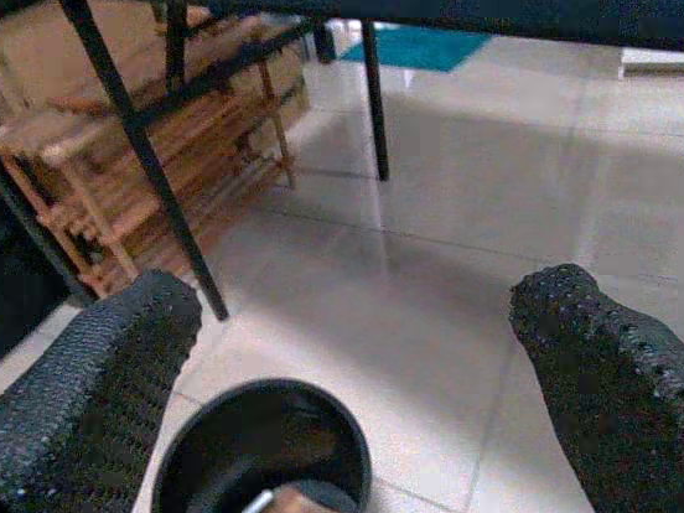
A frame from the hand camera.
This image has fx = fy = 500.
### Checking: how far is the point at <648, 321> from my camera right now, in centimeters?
7.6 centimeters

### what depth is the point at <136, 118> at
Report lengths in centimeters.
78.4 centimeters

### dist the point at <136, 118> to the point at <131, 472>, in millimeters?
809 millimeters

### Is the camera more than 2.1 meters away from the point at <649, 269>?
No

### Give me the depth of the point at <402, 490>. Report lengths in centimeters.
77.5 centimeters

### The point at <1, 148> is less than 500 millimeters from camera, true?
No

